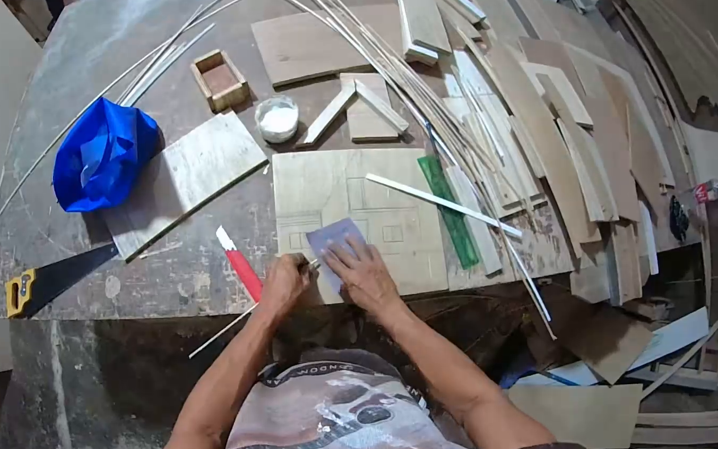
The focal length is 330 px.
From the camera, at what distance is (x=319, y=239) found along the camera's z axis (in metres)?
0.62

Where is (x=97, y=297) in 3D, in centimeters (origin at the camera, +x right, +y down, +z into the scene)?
(-54.9, 14.3, 51.3)

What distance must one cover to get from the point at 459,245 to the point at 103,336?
155.2 centimetres

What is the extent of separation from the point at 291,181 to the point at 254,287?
0.721ft

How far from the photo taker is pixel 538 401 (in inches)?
54.40

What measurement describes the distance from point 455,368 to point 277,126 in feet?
1.77

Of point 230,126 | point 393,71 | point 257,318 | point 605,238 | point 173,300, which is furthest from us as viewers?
point 605,238

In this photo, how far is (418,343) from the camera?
1.529 feet

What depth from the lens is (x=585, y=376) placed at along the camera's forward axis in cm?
119.1

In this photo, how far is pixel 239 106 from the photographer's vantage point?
0.66 m

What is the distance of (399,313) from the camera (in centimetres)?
51.2

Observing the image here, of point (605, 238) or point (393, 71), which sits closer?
point (393, 71)

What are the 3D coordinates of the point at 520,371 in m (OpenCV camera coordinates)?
(0.866, 0.731, 1.430)

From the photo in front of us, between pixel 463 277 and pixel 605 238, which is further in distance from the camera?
pixel 605 238

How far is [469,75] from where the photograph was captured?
803mm

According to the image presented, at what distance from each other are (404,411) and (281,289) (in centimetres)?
27.7

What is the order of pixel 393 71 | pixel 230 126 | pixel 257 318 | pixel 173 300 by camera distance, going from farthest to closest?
pixel 393 71 → pixel 230 126 → pixel 173 300 → pixel 257 318

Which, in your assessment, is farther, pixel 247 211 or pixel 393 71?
pixel 393 71

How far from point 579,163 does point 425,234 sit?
462 millimetres

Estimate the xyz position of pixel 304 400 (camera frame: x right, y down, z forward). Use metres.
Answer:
(-0.061, 0.206, 0.340)

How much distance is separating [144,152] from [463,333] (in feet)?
4.87

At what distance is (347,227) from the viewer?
635 mm

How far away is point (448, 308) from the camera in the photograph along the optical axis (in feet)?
4.86
